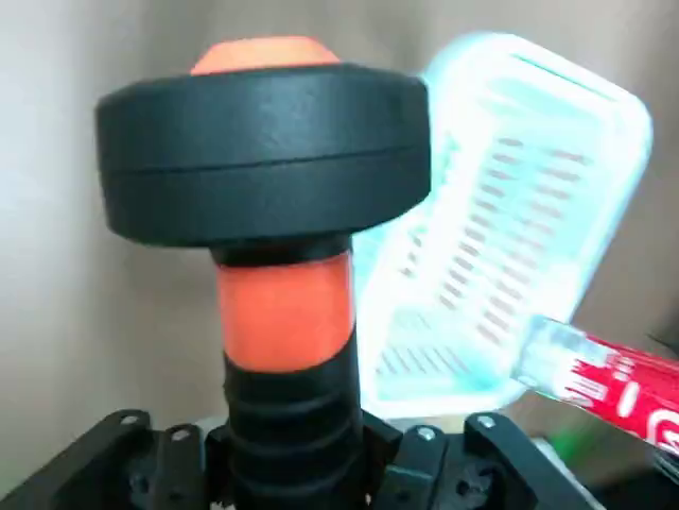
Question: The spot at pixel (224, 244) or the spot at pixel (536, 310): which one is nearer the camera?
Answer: the spot at pixel (224, 244)

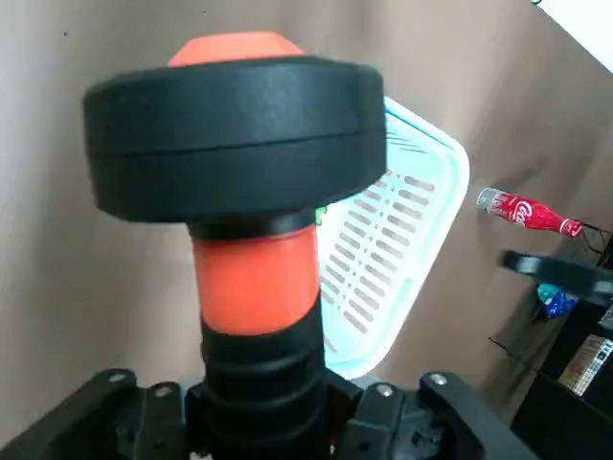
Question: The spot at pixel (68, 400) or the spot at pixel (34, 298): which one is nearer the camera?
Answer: the spot at pixel (68, 400)

